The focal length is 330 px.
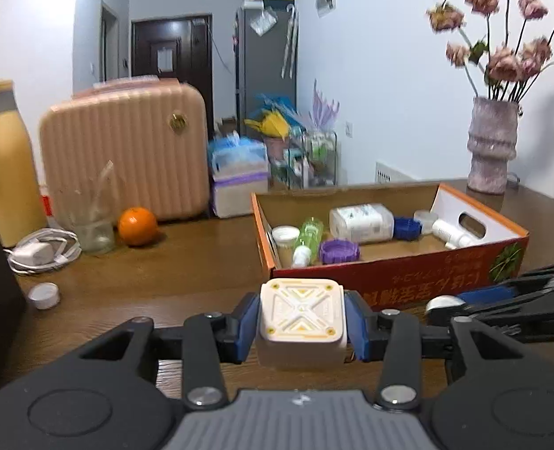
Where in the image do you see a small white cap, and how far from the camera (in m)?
[43,296], 0.339 m

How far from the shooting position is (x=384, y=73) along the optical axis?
1.52m

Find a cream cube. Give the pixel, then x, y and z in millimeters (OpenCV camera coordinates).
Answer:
(301, 321), at (10, 43, 143)

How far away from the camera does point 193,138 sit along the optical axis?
1.744ft

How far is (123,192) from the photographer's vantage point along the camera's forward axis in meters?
0.53

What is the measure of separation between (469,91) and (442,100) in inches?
6.44

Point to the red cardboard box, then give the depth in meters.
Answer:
[415,277], 0.320 meters

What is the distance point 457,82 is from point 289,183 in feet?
5.26

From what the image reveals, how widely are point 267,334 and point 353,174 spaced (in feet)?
6.59

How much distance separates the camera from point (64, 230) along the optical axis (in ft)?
1.64

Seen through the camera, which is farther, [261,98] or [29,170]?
[261,98]

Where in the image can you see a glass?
(92,224)

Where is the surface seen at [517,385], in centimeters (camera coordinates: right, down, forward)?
(5.1, 3.5, 5.1)

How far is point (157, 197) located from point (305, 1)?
8.990 feet

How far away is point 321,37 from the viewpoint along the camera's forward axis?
2.26 meters

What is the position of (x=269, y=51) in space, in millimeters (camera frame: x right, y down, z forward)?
(-102, -1642, 2842)

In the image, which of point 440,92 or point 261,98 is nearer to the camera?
point 440,92

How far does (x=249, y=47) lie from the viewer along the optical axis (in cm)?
279.4

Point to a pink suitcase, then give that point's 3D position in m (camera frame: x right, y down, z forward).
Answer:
(128, 152), at (-0.250, -0.118, 0.507)

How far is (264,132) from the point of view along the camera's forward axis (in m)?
2.81

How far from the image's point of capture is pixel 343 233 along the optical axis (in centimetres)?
47.4

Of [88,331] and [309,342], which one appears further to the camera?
[88,331]
